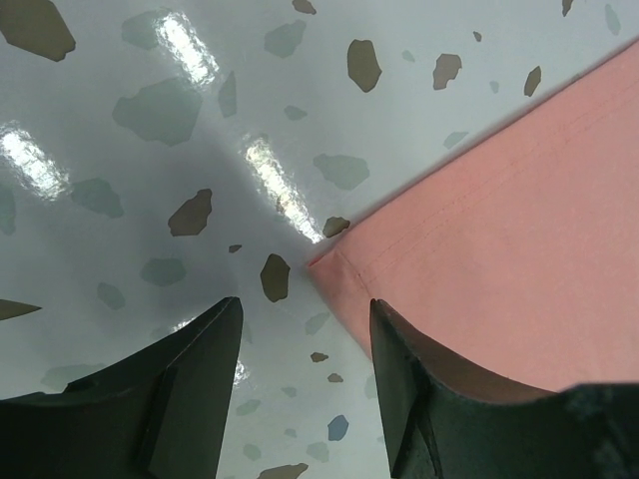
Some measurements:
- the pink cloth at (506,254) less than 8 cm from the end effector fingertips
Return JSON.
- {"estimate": false}
